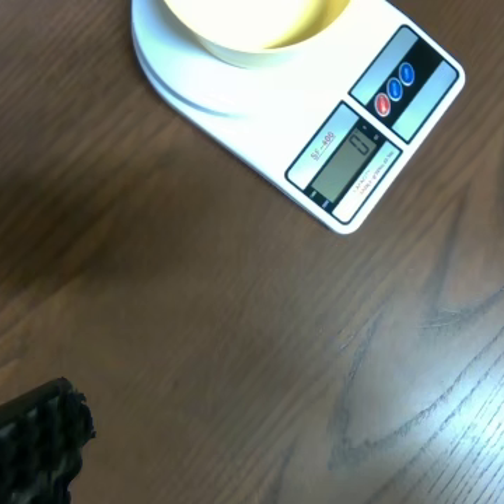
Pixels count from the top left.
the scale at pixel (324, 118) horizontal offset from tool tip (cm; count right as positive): 1.1
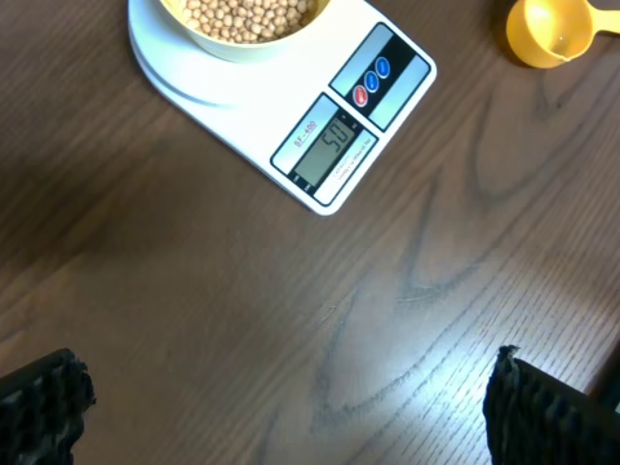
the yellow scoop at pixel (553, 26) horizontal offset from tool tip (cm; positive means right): 21.2
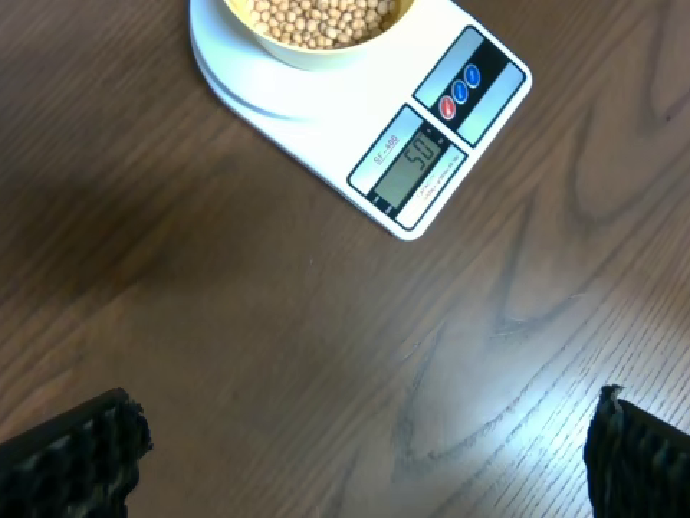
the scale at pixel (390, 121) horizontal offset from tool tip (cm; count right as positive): 1.3
